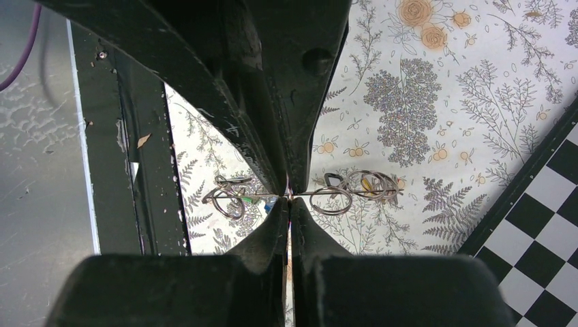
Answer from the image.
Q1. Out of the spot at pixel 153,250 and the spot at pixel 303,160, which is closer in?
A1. The spot at pixel 303,160

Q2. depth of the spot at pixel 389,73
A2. Roughly 14.1 inches

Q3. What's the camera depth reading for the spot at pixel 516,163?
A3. Roughly 13.1 inches

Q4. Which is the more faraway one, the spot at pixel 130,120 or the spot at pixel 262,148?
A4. The spot at pixel 130,120

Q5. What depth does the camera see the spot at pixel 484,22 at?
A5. Roughly 13.7 inches

